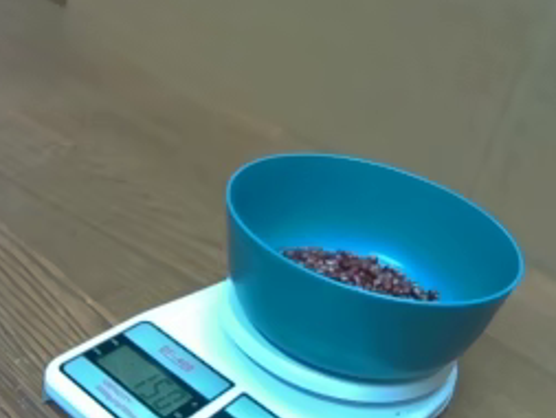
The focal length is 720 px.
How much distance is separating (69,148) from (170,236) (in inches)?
6.21

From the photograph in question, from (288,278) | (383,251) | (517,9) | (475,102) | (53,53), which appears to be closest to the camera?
(288,278)

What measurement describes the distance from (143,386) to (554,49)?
45.0 cm

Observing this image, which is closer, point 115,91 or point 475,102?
point 475,102

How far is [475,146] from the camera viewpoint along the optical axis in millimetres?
667

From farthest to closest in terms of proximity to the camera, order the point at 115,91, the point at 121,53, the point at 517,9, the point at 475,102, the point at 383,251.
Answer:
the point at 121,53, the point at 115,91, the point at 475,102, the point at 517,9, the point at 383,251

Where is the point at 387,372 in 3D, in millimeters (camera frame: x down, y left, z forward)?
(82, -55, 351)

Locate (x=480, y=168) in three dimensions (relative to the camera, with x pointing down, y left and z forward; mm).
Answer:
(-39, -195, 668)

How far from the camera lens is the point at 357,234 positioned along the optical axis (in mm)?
474

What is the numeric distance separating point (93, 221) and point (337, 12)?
0.362 meters

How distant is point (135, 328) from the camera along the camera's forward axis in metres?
0.397

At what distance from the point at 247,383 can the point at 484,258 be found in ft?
0.527

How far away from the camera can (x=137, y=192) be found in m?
0.594

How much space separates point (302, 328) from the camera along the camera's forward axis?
343mm

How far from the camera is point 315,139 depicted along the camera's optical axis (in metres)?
0.799

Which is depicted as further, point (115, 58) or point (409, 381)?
point (115, 58)

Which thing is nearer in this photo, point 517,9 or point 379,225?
point 379,225

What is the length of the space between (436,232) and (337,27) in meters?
0.367

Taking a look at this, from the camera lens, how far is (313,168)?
45.5 centimetres

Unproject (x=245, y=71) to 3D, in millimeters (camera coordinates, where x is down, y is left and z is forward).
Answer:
(-161, 35, 855)

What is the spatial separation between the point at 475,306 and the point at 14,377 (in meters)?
0.231

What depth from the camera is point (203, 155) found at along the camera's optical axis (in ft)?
2.275

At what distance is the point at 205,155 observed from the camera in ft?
2.280
